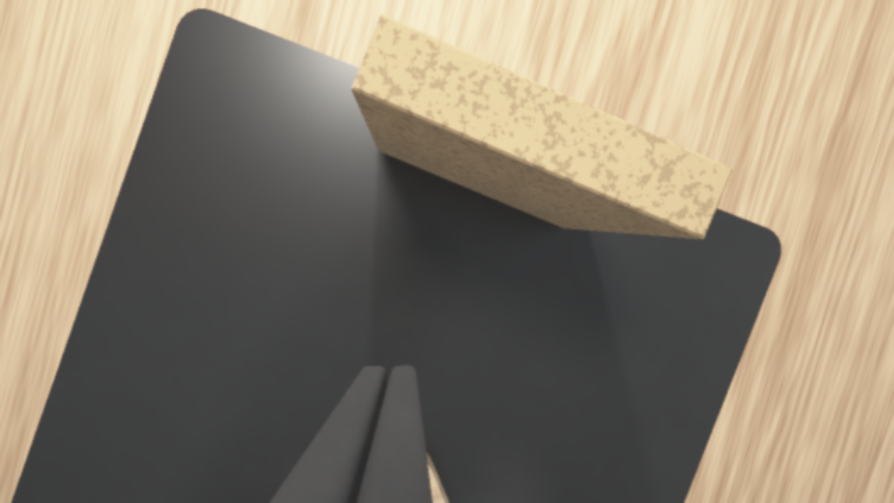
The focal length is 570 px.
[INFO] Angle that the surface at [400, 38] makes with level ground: 0°
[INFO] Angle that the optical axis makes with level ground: 85°
